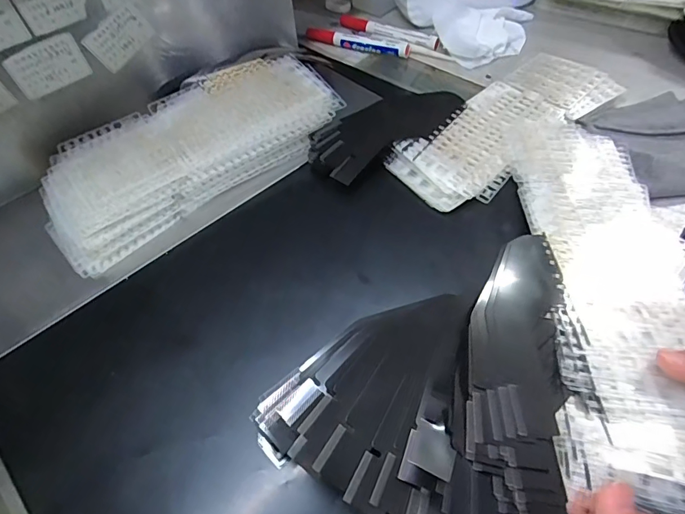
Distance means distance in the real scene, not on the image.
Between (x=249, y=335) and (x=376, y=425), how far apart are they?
122mm

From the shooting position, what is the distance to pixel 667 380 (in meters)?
0.245

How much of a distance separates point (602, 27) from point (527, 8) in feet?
0.329

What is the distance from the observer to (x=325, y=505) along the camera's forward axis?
0.250m

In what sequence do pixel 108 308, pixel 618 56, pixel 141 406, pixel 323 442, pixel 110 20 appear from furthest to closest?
1. pixel 618 56
2. pixel 110 20
3. pixel 108 308
4. pixel 141 406
5. pixel 323 442

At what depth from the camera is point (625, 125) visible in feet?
1.383

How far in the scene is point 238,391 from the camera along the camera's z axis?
0.294m

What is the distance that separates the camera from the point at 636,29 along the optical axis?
529mm

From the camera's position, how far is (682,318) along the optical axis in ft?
0.888

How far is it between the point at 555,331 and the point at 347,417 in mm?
137

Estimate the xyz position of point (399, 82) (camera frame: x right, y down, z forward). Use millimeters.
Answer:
(66, -203, 502)

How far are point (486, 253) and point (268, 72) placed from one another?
28.4cm

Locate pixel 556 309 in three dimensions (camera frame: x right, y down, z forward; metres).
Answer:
(0.136, 0.033, 0.275)

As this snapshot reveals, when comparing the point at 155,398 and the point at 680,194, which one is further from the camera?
the point at 680,194

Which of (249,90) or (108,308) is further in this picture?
(249,90)

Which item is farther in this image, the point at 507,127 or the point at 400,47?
the point at 400,47

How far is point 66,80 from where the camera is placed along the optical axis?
39.7cm

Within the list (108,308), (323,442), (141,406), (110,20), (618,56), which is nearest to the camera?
(323,442)

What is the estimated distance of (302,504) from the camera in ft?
0.826

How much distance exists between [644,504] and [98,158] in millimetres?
456

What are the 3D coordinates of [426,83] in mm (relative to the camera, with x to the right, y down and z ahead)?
(99, -205, 513)

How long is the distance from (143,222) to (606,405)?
0.364m

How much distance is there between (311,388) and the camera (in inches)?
10.30
